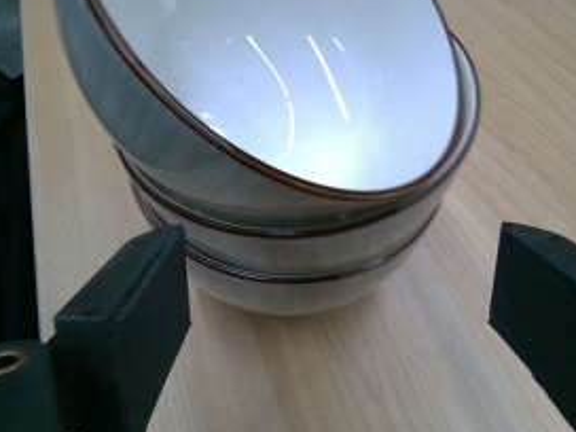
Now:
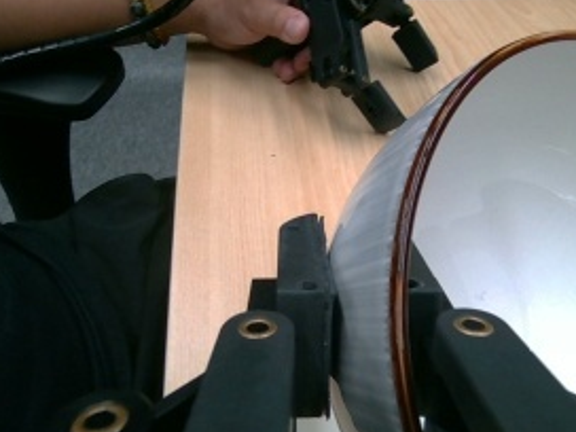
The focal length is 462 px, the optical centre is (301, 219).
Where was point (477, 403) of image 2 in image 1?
on the gripper
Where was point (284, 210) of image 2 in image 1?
hidden
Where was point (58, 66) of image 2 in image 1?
out of view
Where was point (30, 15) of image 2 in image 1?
out of view
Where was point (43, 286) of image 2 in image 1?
out of view
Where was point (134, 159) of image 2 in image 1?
hidden
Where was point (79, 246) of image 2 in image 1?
out of view
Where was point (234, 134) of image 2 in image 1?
hidden
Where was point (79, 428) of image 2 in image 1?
on the gripper
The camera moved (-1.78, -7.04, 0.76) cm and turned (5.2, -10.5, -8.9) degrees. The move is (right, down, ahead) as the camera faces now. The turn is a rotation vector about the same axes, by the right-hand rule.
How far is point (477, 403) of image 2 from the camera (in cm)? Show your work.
Same point in image 1: it moves with the camera, so can't triangulate
Estimated depth ≈ 5.6 cm
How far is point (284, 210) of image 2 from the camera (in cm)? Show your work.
Same point in image 1: hidden, so can't triangulate
Estimated depth ≈ 29.6 cm
